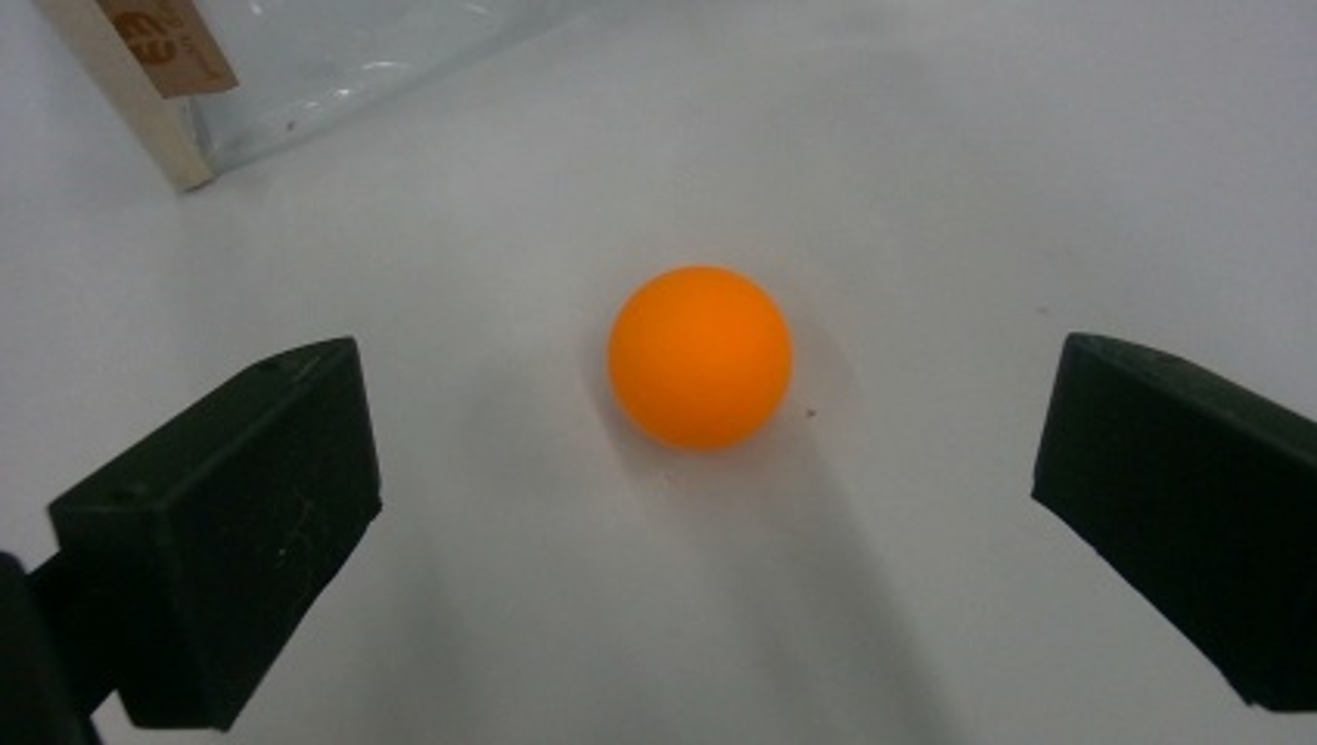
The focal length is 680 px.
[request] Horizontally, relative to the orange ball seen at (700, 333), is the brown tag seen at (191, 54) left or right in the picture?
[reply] Left.
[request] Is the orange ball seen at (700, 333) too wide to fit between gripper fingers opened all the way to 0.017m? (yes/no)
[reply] Yes.
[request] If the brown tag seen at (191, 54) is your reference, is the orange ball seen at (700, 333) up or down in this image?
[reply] Down.
